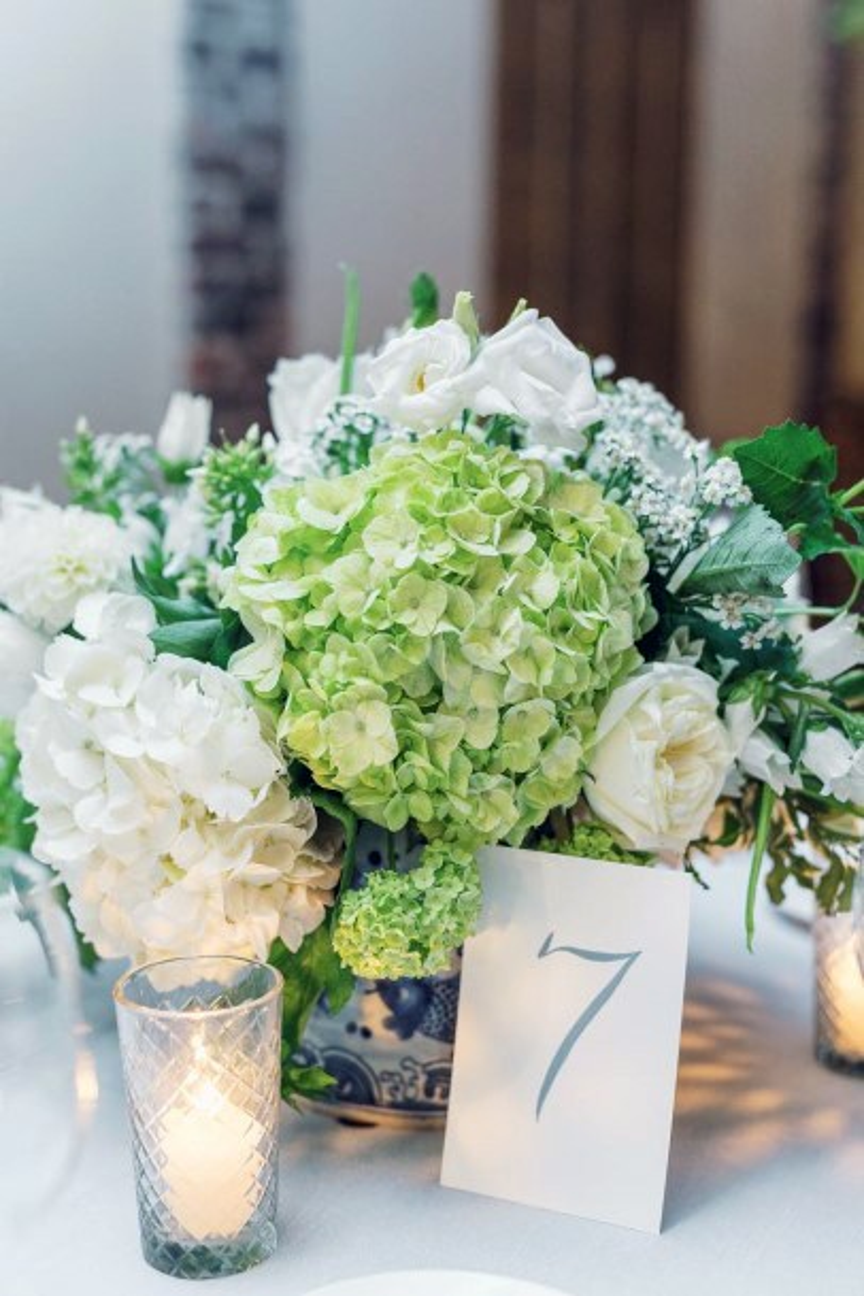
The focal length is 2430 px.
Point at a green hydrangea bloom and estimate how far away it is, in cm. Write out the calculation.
Position in the image: (443, 633)
Endpoints: (252, 530), (596, 713)
Size in pixels = √((596 − 252)² + (713 − 530)²) = 390 px
Actual size ≈ 18.3 cm
Distance = focal length × actual size ÷ size in pixels = 2430 × 18.3 ÷ 390 = 114.0 cm
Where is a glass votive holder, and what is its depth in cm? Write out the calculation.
Position in the image: (205, 1111)
Endpoints: (196, 958), (209, 1277)
Size in pixels = √((209 − 196)² + (1277 − 958)²) = 319 px
Actual size ≈ 14.6 cm
Distance = focal length × actual size ÷ size in pixels = 2430 × 14.6 ÷ 319 = 111.2 cm
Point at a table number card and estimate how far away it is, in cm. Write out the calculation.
Position in the image: (569, 1035)
Endpoints: (556, 1209), (582, 860)
Size in pixels = √((582 − 556)² + (1209 − 860)²) = 350 px
Actual size ≈ 17.1 cm
Distance = focal length × actual size ÷ size in pixels = 2430 × 17.1 ÷ 350 = 118.7 cm
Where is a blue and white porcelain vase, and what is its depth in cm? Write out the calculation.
Position in the image: (388, 1033)
Endpoints: (386, 1124), (390, 835)
Size in pixels = √((390 − 386)² + (1124 − 835)²) = 289 px
Actual size ≈ 14.8 cm
Distance = focal length × actual size ÷ size in pixels = 2430 × 14.8 ÷ 289 = 124.4 cm
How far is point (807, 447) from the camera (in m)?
1.187
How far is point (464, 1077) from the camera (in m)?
1.206
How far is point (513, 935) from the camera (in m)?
1.205
